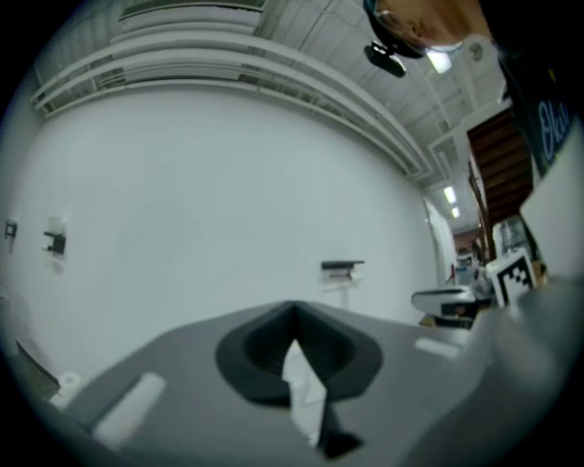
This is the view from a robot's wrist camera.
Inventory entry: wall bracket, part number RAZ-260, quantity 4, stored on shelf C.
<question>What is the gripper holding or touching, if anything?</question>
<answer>Something white, possibly cloth or paper</answer>
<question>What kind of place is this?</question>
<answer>An indoor workshop or warehouse-like room</answer>
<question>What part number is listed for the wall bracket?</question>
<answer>The part number listed is RAZ-260.</answer>
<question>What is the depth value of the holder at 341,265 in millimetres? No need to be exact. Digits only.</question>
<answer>809</answer>
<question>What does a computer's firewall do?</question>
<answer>Blocks unwanted network traffic</answer>
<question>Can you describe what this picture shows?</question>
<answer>A fisheye view from a gripper shows a large white wall with small dark fixtures, pipes or ducts along the ceiling, a person partly visible at the upper right, and a cluttered area with a black-and-white marker on the right.</answer>
